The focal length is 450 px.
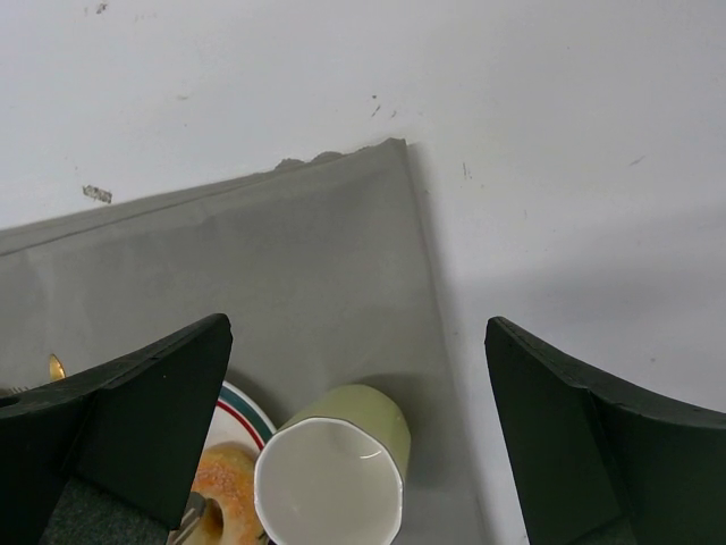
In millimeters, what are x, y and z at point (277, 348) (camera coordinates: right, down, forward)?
(-76, 62, 352)

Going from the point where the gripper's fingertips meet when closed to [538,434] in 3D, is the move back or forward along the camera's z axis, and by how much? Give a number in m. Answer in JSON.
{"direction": "back", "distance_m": 0.050}

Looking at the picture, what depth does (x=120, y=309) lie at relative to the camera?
0.38m

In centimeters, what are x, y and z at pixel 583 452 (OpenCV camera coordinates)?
(3.7, 3.2, 7.7)

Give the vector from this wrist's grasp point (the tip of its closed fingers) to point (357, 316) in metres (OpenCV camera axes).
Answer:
(-0.006, 0.017, 0.191)

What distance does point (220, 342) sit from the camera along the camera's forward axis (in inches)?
5.61

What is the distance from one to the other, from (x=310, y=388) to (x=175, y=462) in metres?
0.24

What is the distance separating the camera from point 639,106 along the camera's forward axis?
1.046ft

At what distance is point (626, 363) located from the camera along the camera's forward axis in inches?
12.45

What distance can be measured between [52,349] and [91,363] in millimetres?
41

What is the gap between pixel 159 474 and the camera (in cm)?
10.4

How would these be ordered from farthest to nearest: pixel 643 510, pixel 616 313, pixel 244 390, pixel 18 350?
pixel 18 350, pixel 244 390, pixel 616 313, pixel 643 510

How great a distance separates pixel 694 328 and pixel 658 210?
0.284 ft

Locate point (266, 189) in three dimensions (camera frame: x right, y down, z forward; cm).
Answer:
(-8.4, -6.3, 35.0)

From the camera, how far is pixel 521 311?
0.33 metres

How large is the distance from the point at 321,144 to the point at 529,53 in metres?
0.17

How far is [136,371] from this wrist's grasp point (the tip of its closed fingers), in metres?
0.07

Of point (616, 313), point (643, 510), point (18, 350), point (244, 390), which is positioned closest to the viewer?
point (643, 510)

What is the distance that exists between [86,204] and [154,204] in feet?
0.23

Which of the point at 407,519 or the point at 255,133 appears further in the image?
the point at 255,133

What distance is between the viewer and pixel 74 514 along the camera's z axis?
7.7cm

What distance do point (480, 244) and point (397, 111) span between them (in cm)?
12.2

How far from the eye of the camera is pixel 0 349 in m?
0.40

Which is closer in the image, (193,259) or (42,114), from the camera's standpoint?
(193,259)

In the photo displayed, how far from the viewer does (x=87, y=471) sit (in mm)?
79

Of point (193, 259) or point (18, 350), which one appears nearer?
point (193, 259)

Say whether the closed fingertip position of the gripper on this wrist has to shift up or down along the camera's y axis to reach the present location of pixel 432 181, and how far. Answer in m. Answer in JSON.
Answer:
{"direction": "up", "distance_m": 0.087}
